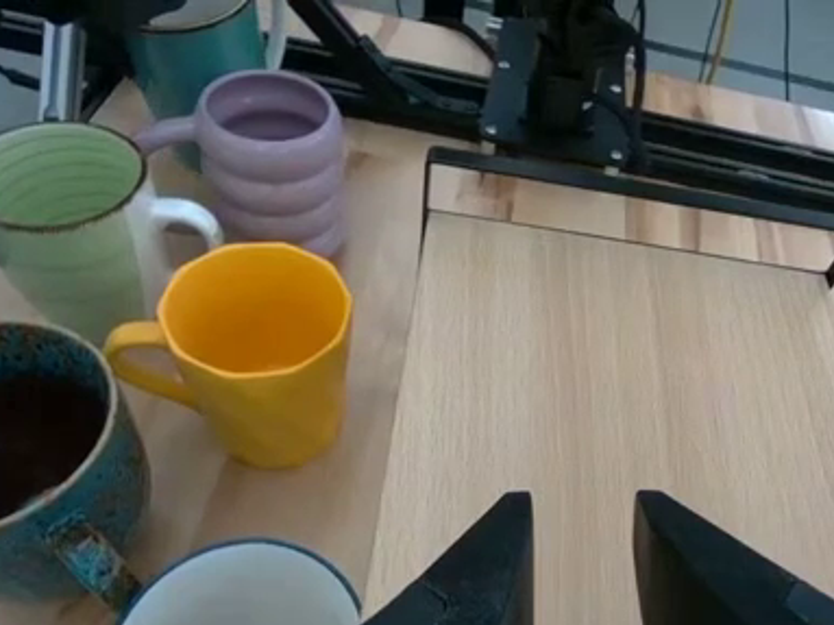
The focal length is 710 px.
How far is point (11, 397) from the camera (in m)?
0.31
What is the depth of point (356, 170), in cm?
56.1
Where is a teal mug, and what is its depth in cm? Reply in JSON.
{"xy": [197, 44], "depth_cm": 43.0}
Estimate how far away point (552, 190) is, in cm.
58.7
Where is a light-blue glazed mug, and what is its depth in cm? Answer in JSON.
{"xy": [38, 554], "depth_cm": 26.3}
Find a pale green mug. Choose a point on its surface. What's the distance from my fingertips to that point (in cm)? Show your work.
Where the fingertips would meet: at (592, 516), depth: about 10.9 cm
Pale green mug: at (62, 205), depth: about 38.6 cm
Ahead = object depth - fingertip depth = 38.6 - 10.9 = 27.7 cm
Right of the fingertips: about -26.5 cm
Down from the fingertips: about -12.3 cm
Distance = sqrt(ahead^2 + right^2 + down^2) = sqrt(27.7^2 + (-26.5)^2 + (-12.3)^2) = 40.3 cm
